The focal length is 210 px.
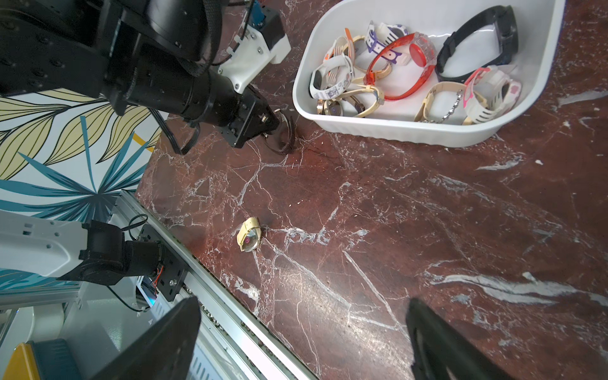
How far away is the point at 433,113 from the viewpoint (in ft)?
0.843

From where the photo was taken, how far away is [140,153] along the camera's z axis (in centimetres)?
64.6

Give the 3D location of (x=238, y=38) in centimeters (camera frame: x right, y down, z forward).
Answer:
(-6.7, -15.6, 24.0)

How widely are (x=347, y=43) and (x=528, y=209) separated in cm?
26.7

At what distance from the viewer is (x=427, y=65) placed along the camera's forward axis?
0.251 meters

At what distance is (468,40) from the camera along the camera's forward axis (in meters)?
0.255

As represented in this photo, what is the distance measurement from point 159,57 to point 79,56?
0.053 meters

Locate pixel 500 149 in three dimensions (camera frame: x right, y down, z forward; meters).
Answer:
(0.210, -0.036, 0.222)

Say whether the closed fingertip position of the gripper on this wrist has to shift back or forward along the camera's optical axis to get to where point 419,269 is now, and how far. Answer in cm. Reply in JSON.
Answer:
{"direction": "forward", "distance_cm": 13.7}

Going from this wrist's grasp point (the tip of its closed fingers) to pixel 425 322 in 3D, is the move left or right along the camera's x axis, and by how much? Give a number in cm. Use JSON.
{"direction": "right", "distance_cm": 4.8}

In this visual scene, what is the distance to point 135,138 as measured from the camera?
24.59 inches

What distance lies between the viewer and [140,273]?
41.4 centimetres

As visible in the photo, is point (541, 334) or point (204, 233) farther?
point (204, 233)

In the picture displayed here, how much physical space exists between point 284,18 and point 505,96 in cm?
41.7

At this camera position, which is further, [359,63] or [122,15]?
[359,63]

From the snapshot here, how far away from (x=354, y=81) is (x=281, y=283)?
0.967ft

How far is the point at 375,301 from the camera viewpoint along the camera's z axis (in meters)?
0.246

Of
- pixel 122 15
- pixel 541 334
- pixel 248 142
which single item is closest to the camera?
pixel 122 15

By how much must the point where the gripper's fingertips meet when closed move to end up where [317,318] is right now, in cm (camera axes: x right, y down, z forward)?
(2.3, 10.7, 17.8)

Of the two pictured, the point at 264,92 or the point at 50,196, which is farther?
the point at 50,196

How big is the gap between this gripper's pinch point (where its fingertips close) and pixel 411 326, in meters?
0.048

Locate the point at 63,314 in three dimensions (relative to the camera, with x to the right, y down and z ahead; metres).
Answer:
(-0.671, 0.341, 0.609)

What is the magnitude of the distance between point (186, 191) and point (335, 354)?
15.98 inches

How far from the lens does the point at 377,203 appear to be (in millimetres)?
270

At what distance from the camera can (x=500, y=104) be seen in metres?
0.196

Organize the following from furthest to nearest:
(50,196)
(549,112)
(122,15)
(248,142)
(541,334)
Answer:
(50,196), (248,142), (549,112), (541,334), (122,15)

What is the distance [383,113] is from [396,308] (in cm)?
22.4
